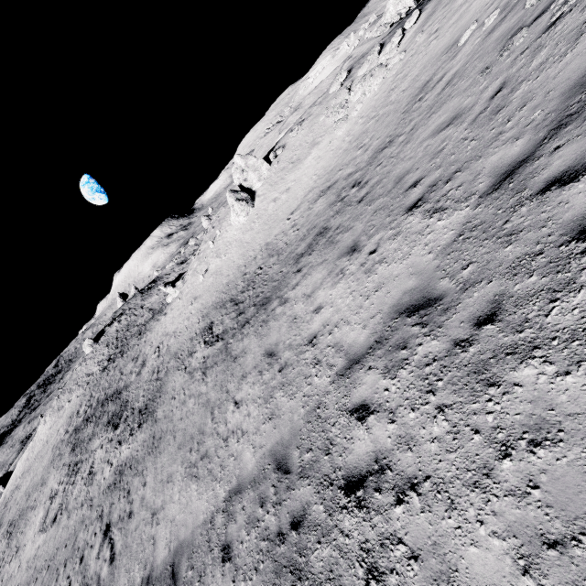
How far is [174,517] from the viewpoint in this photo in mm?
8688

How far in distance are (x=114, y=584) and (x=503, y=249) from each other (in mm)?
14046

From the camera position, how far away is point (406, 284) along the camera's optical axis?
5645mm

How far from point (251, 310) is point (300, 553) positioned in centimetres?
1121

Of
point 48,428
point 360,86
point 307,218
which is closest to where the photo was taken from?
point 307,218

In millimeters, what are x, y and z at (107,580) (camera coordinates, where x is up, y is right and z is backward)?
(-9644, -6229, -9844)

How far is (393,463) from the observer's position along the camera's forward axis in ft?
12.2

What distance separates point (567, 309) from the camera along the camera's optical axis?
279cm

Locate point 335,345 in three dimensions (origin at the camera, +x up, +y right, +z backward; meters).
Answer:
(-1.22, 0.98, -6.78)

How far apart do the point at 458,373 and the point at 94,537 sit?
1732 cm

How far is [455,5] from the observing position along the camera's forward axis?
12703 millimetres

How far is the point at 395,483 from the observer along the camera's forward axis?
354 centimetres

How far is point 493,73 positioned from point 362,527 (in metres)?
9.56

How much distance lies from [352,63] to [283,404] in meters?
33.9

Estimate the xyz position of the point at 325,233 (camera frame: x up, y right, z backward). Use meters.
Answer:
(2.50, 1.36, -12.23)

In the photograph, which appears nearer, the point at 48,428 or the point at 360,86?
the point at 360,86

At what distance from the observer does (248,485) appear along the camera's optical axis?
6613 mm

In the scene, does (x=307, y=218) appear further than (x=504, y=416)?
Yes

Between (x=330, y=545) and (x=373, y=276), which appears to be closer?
(x=330, y=545)

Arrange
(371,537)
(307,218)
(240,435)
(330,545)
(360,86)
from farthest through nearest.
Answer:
1. (360,86)
2. (307,218)
3. (240,435)
4. (330,545)
5. (371,537)

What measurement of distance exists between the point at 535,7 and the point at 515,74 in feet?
8.43

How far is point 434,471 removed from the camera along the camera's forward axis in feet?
10.4

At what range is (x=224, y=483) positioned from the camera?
7.59m
